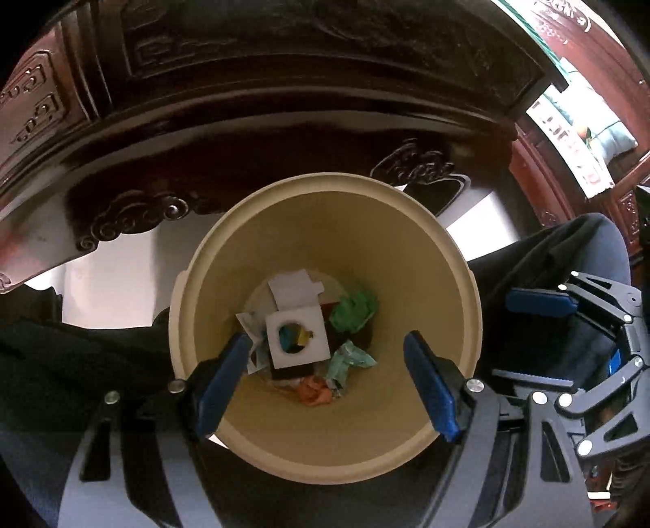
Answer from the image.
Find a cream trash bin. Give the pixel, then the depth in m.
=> [252, 211], 0.19 meters
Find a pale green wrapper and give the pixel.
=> [347, 360]
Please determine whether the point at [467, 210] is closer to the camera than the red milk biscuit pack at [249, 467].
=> I don't see any red milk biscuit pack in this image.
